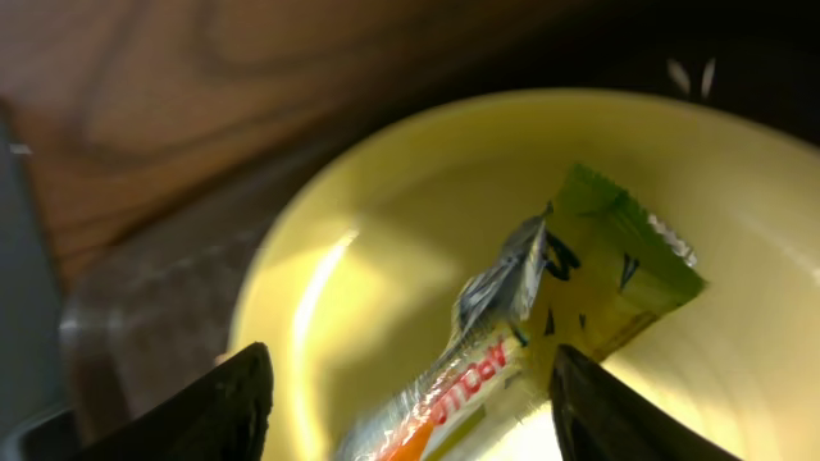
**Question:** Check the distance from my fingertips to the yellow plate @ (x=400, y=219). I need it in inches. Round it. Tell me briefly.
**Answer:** Right now, the yellow plate @ (x=400, y=219) is 2 inches from the gripper tips.

